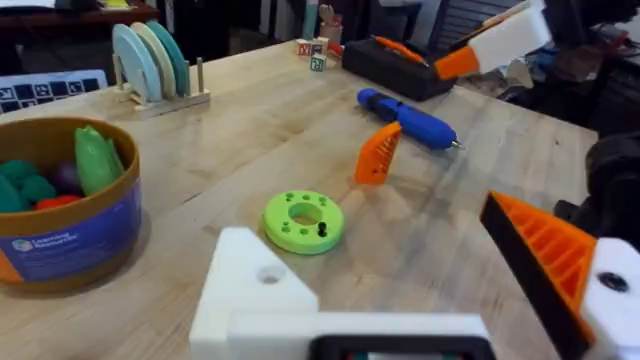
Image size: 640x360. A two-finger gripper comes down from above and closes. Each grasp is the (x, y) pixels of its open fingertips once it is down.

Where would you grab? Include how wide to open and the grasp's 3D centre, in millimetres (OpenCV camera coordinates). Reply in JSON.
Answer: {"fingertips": [[302, 221], [308, 266]], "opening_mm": 65, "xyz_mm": [-13, 62, 384]}

